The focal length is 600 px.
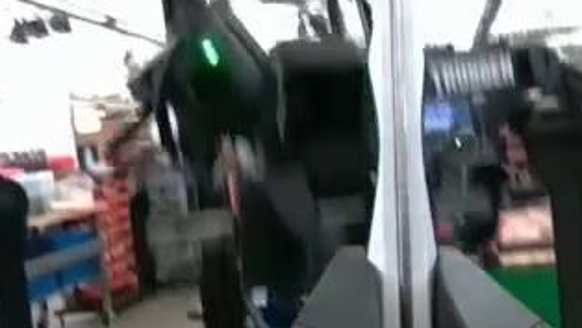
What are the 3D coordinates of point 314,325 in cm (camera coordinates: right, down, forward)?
(0.3, 2.0, 7.6)

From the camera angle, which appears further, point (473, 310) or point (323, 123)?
point (323, 123)

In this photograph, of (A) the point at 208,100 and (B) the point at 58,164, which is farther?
(B) the point at 58,164

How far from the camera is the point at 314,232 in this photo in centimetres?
25.9

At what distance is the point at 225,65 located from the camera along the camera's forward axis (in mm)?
323

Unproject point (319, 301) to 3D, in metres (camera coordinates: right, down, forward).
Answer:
(0.004, 0.019, 0.083)

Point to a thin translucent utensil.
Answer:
(395, 134)

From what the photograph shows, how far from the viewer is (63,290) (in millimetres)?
4387

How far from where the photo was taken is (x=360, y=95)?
11.34 inches

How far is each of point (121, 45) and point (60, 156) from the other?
1.15 metres

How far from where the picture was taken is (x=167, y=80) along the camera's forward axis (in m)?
0.33

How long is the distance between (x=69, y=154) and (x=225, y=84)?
5245 millimetres

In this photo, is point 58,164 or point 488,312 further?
point 58,164

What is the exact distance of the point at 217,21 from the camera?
0.34 meters

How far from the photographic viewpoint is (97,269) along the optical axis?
15.117 ft

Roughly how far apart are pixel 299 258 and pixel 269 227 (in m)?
0.02

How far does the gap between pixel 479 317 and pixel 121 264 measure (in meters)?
5.02

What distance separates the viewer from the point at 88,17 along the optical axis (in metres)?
5.20
